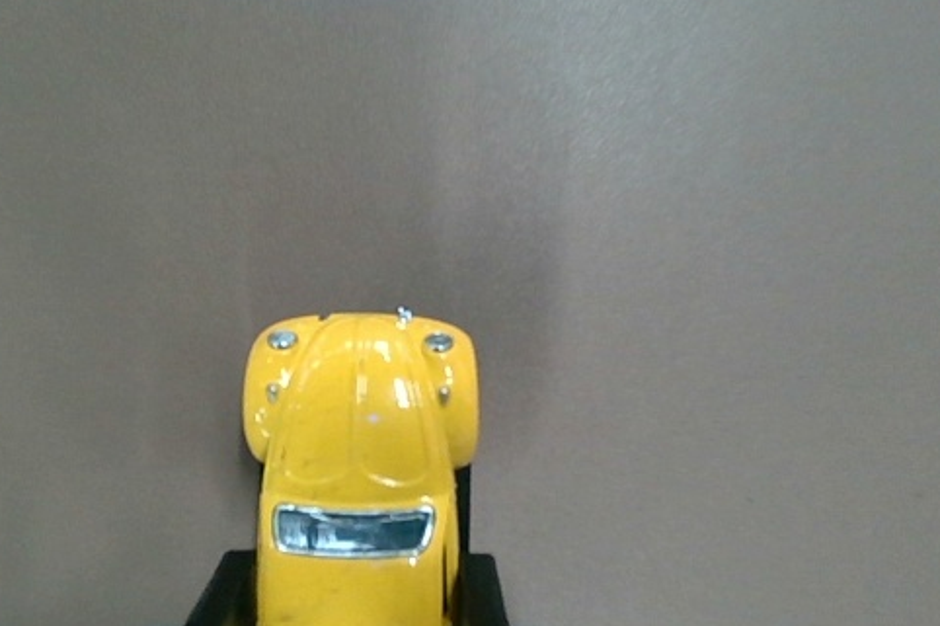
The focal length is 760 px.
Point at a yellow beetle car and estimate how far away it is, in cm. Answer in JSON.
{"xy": [357, 400], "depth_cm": 13.5}
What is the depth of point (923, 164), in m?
0.174
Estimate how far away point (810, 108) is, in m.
0.174
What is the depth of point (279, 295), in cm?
17.6
